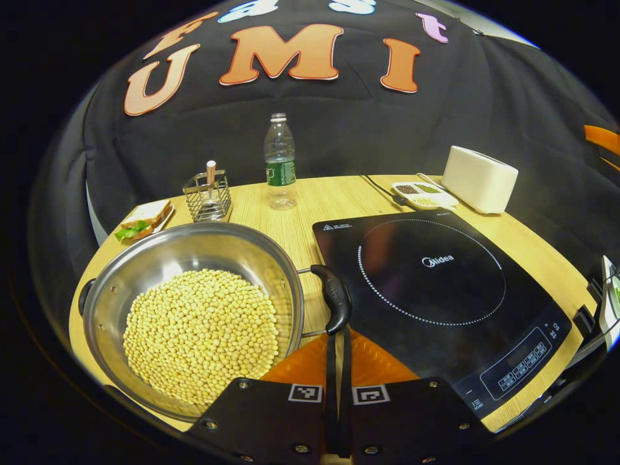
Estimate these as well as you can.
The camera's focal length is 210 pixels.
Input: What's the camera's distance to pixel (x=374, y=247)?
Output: 23.6 cm
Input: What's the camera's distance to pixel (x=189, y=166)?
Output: 59.8 cm
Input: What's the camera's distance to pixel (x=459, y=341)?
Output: 11.7 cm
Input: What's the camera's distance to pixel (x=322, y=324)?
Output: 19.8 cm
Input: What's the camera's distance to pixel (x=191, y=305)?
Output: 20.8 cm
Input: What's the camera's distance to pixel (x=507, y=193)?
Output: 32.2 cm
